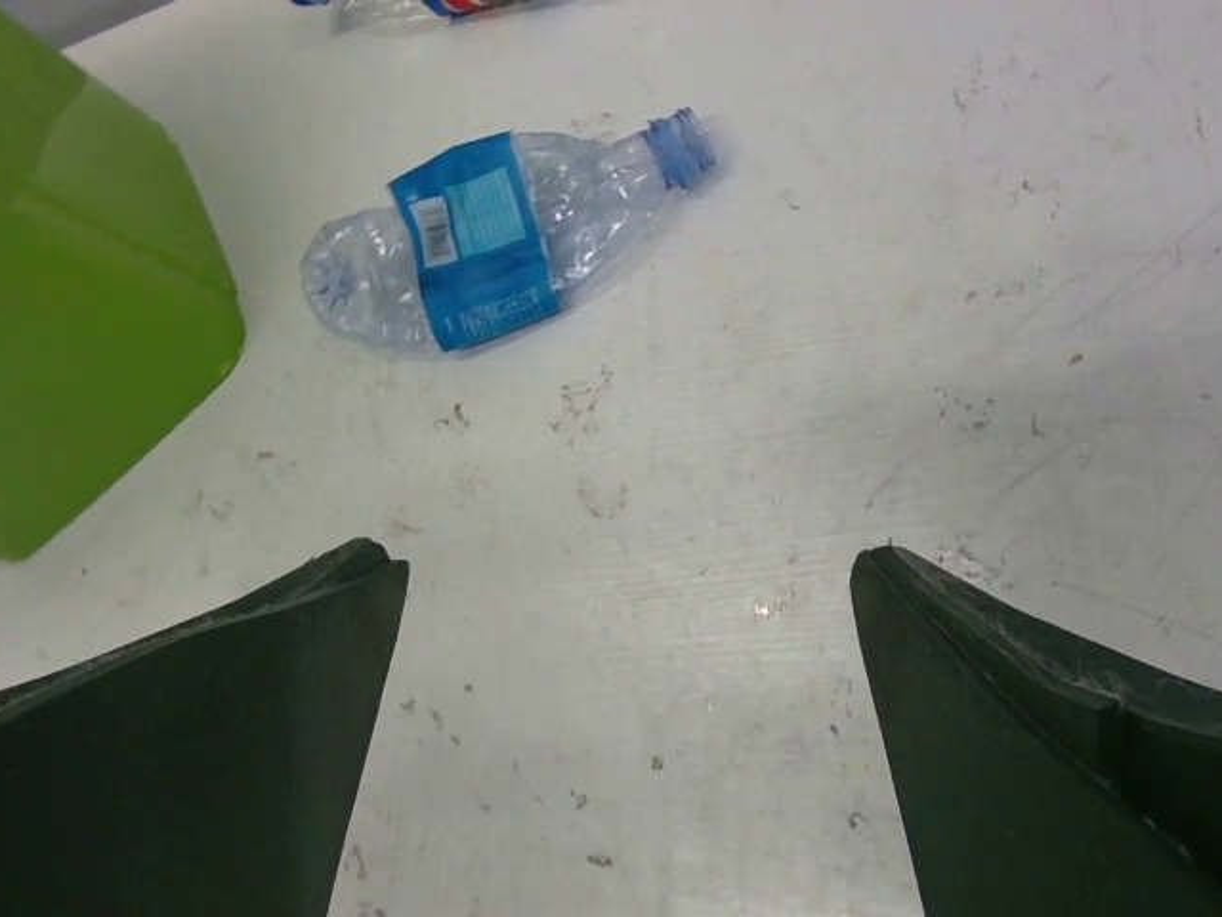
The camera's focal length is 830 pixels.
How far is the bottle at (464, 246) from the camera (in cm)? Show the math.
Real size: about 20.5 cm
Edges: (311, 308), (711, 147)
Size in the image = sqrt((711 - 311)^2 + (308 - 147)^2) = 431 px
Depth = focal length * real size / size in the image = 830 * 20.5 / 431 = 39.5 cm
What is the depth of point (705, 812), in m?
0.32
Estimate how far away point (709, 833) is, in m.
0.31
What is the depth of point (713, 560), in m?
0.34
